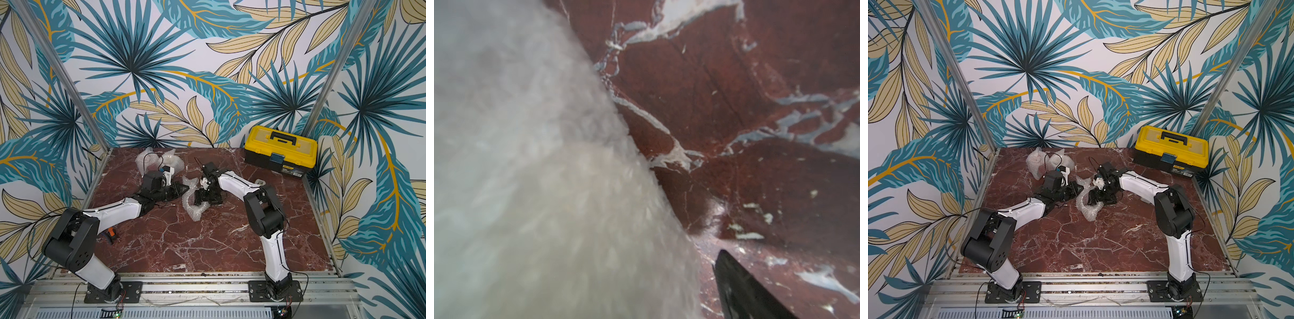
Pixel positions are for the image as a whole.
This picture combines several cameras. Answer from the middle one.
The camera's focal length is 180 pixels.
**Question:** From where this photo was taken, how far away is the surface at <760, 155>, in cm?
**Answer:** Roughly 8.6 centimeters.

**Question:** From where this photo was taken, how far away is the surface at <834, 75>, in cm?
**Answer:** Roughly 6.9 centimeters.

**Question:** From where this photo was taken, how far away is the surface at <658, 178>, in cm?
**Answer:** Roughly 11.0 centimeters.

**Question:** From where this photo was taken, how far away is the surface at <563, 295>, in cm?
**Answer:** Roughly 6.0 centimeters.

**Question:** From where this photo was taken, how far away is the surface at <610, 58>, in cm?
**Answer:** Roughly 9.6 centimeters.

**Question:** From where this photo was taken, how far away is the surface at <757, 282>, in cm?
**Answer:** Roughly 7.3 centimeters.

